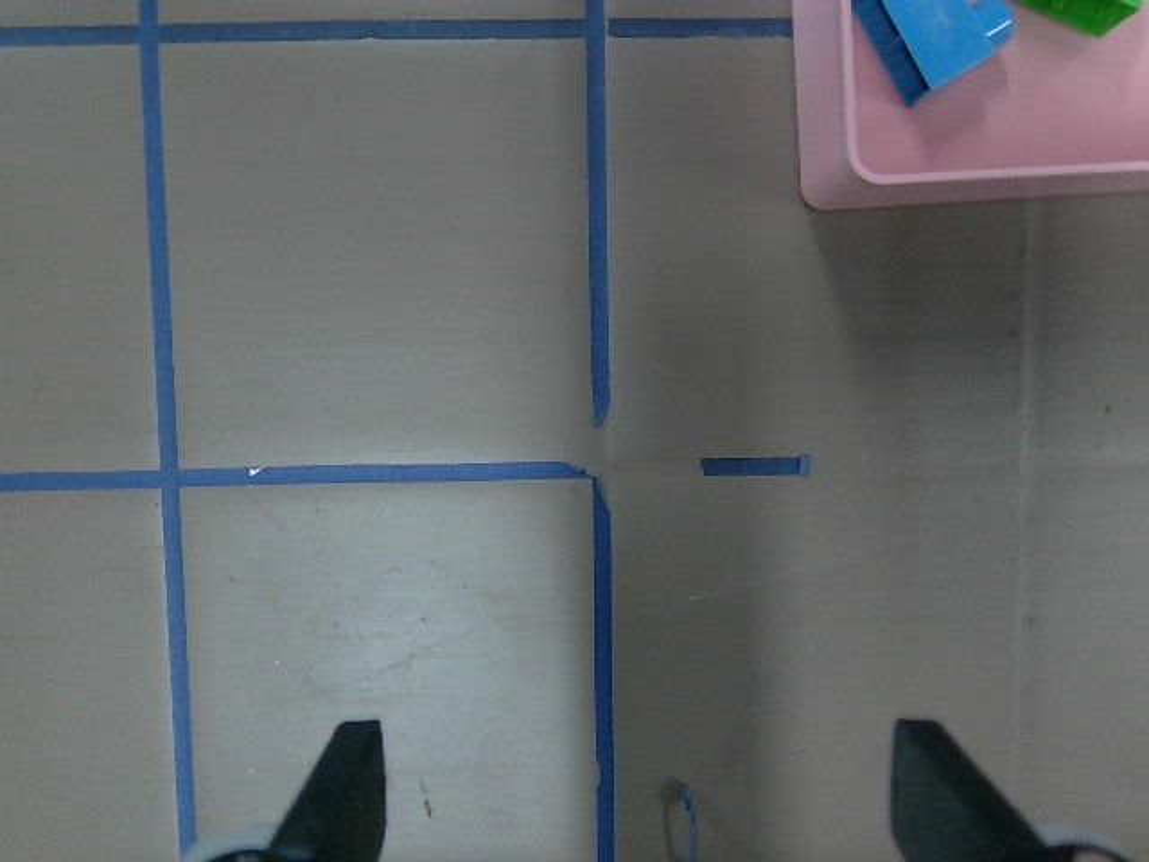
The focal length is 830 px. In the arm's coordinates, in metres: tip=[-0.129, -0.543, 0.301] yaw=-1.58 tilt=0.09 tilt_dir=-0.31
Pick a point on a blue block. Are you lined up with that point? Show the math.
Blue block: at (936, 35)
Going straight down, the gripper lands at: (591, 523)
Error right in the image ≈ 0.178 m
Error up in the image ≈ 0.250 m
Image right, in the arm's axes = (cos(yaw), sin(yaw)) = (cos(-1.58), sin(-1.58)) = (-0.009, -1.000)
Image up, in the arm's axes = (-sin(yaw), cos(yaw)) = (1.000, -0.009)
Move = error right × image right + error up × image up = 0.178 × (-0.009, -1.000) + 0.250 × (1.000, -0.009) = (0.248, -0.180) m
Goal = tip + move = (-0.129, -0.543) + (0.248, -0.180) = (0.119, -0.723) m
Length of the move = √(0.248² + (-0.180)²) = 0.306 m
Lined up (within 0.02 m)? 0.306 ≥ 0.02, so no
